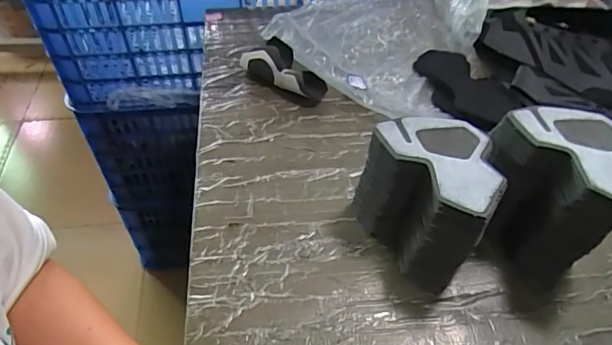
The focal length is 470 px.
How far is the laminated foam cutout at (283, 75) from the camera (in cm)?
63.1
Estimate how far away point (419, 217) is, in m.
0.407
